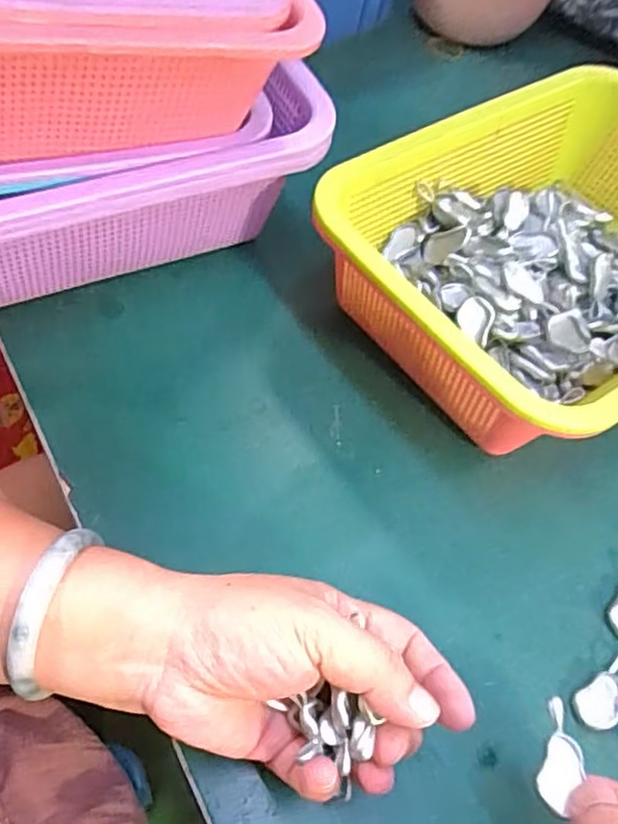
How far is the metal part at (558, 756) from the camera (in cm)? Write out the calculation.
Edges: (562, 699), (545, 804)
Actual span ≈ 4.0 cm
Apparent span = √((562 − 545)² + (804 − 699)²) = 106 px
Focal length ≈ 680 px
Depth = focal length × actual span / apparent span = 680 × 4.0 / 106 = 25.7 cm
